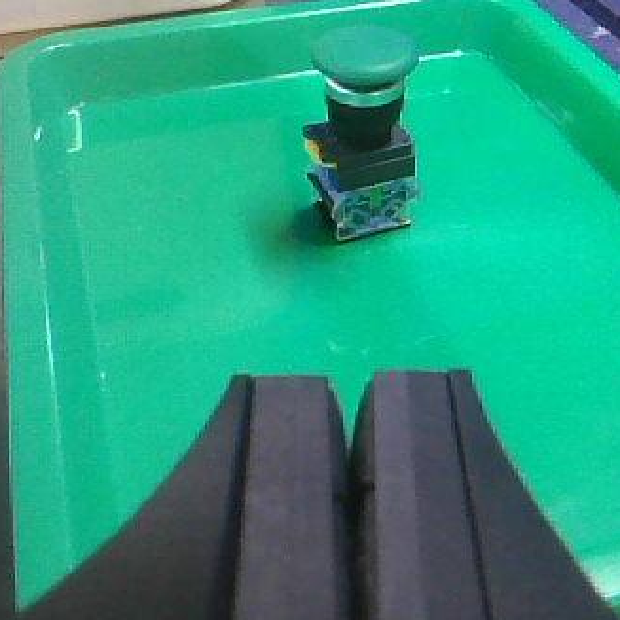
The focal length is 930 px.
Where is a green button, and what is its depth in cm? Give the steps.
Position in the image: (359, 55)
Endpoints: (311, 56), (418, 56)
Size in the image = 418 - 311 = 107 px
Actual size ≈ 3.7 cm
Distance from the camera = focal length * actual size / size in the image = 930 * 3.7 / 107 = 32.2 cm
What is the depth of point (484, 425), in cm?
9.9
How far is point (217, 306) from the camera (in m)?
0.334
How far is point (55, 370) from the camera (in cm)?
27.1
